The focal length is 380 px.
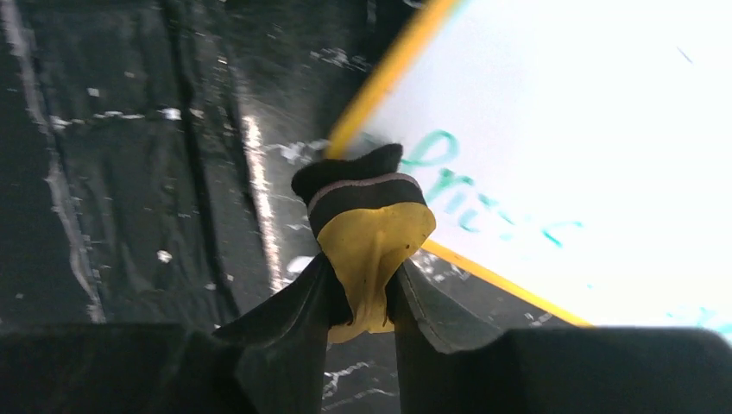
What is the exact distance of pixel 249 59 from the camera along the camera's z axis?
18.8cm

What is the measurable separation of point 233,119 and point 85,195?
0.09 meters

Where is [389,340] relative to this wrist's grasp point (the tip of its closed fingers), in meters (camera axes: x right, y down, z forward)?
(0.016, 0.061, 0.082)

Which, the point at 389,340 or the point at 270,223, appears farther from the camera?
the point at 389,340

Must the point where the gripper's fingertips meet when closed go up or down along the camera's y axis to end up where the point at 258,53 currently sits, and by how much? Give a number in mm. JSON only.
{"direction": "up", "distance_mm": 98}

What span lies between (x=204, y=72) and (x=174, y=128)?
33 mm

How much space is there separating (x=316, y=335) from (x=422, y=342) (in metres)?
0.04

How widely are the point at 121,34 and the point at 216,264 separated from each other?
4.92 inches

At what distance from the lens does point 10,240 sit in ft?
0.63

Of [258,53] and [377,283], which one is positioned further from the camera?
[258,53]

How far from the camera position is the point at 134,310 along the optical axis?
0.691 feet

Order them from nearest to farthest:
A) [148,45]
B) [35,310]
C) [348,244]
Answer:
[348,244] < [148,45] < [35,310]

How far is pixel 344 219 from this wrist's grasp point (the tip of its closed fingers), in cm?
3.7

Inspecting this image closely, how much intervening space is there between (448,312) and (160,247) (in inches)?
7.02

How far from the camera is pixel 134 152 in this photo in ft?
0.63

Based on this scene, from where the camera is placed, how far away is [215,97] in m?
0.19

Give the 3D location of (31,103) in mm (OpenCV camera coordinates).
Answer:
(-163, -52, 180)

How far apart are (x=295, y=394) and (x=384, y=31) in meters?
0.17

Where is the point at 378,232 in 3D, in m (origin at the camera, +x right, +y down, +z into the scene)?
(0.004, 0.007, 0.119)

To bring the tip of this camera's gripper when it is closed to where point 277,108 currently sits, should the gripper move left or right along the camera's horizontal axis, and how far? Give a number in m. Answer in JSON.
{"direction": "left", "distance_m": 0.044}

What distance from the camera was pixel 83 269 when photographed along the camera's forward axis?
0.660 feet

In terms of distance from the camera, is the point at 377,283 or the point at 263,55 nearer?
the point at 377,283

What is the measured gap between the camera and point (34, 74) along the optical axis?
0.18 m

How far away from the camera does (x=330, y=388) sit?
0.771 ft

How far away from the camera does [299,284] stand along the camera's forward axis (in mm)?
107

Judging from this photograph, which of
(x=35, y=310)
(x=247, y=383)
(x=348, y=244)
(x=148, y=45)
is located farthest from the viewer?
(x=35, y=310)

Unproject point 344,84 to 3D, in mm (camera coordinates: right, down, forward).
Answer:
(-11, -66, 194)
